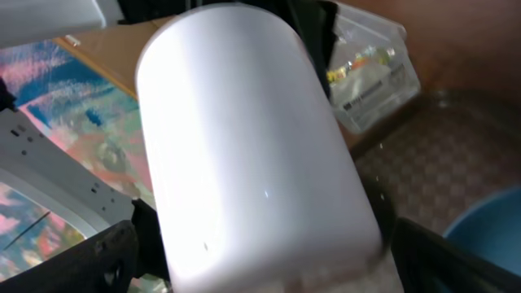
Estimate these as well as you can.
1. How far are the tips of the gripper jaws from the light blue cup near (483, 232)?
roughly 20.1 centimetres
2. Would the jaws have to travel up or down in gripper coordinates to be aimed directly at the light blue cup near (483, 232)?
down
